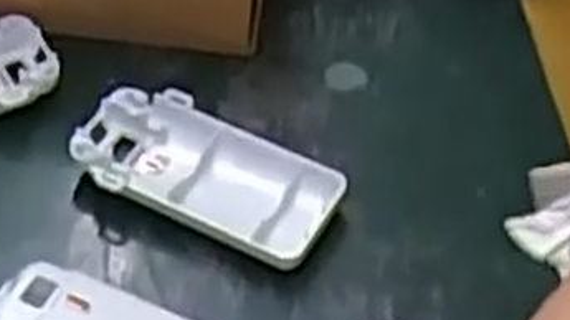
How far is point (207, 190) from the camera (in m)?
0.424
